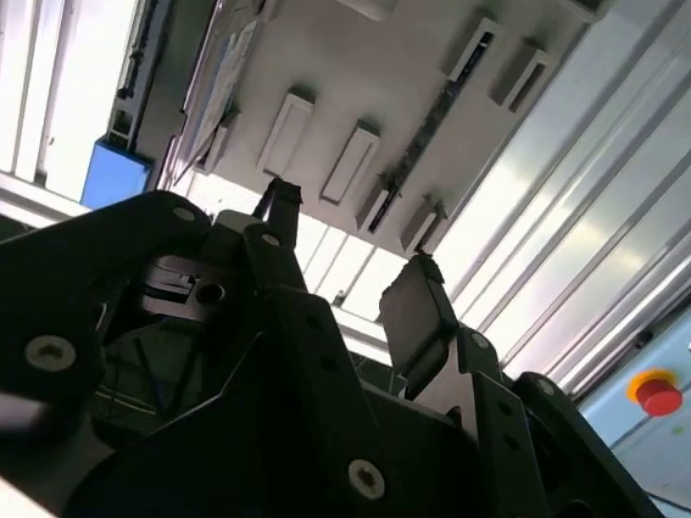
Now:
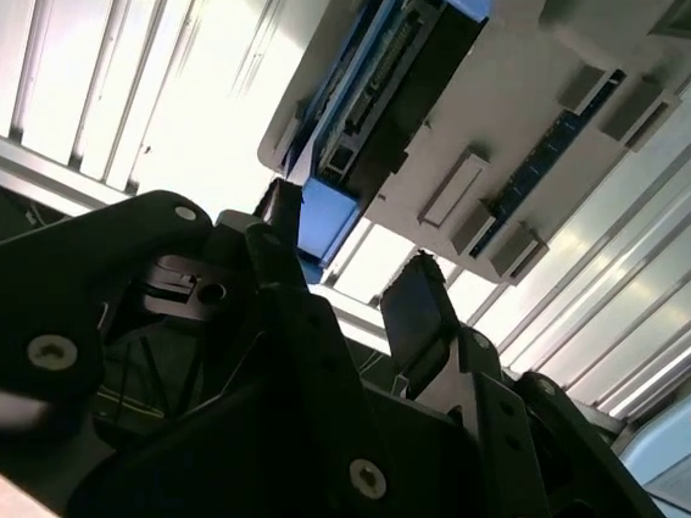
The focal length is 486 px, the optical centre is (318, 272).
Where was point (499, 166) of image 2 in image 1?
[392, 139]
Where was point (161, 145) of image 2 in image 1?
[63, 134]
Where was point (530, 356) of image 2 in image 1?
hidden
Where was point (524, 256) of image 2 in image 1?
[425, 230]
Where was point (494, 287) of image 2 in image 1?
hidden
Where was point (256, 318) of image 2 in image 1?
on the gripper
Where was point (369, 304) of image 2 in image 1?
hidden
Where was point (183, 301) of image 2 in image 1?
on the gripper
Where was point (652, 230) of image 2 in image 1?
[565, 199]
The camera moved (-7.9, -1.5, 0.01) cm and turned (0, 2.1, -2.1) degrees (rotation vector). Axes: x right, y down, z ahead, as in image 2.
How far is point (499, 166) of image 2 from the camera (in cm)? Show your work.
Match in image 1: (392, 139)
Lens distortion: small
Corrected for the turn = (392, 139) rotated by (0, -2.1, 2.1) degrees = (379, 142)
Disparity in x = 379 − 499 = -120 px
Pixels from centre = 379 − 318 = 61 px
Depth = (focal length × move right − pixels from centre × move ahead) ÷ disparity = (486 × (-7.9) − 61 × 0.01) ÷ (-120) = (-3839.4 − 0.61) ÷ (-120) = -3840.01 ÷ (-120) = 32.0 cm
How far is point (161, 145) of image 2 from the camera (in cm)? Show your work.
Match in image 1: (63, 134)
Lens distortion: small
Corrected for the turn = (63, 134) rotated by (0, -2.1, 2.1) degrees = (45, 121)
Disparity in x = 45 − 161 = -116 px
Pixels from centre = 45 − 318 = -273 px
Depth = (focal length × move right − pixels from centre × move ahead) ÷ disparity = (486 × (-7.9) − (-273) × 0.01) ÷ (-116) = (-3839.4 − (-2.73)) ÷ (-116) = -3836.67 ÷ (-116) = 33.1 cm
